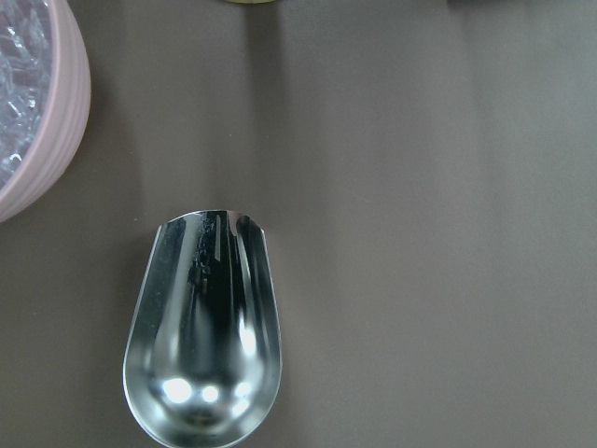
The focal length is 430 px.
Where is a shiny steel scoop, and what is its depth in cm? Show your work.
Position in the image: (201, 371)
Edges: (131, 329), (278, 329)
Size in pixels = 278 - 131 = 147 px
True size ≈ 9.3 cm
Depth = focal length × true size / size in pixels = 430 × 9.3 / 147 = 27.2 cm
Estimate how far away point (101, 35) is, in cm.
30.8
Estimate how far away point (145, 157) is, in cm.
30.7
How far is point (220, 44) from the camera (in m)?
0.305
